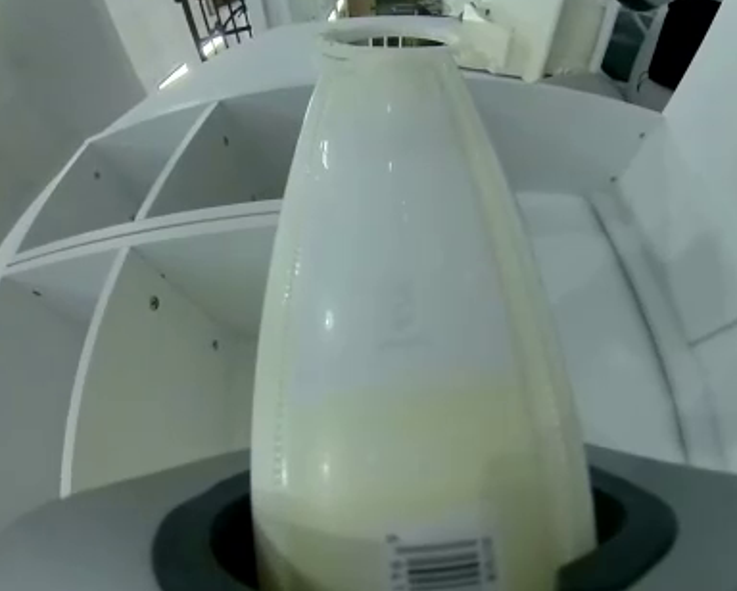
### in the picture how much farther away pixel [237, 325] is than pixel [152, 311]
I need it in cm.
by 13.7 centimetres

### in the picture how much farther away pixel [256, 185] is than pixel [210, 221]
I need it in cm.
by 27.7 centimetres

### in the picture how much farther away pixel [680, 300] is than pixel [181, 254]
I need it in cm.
by 10.9 centimetres

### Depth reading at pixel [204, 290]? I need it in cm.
Estimated at 32.8 centimetres.

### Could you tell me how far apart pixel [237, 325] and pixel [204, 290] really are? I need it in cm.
It's about 10.1 centimetres.

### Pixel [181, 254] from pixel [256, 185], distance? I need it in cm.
approx 31.1 centimetres

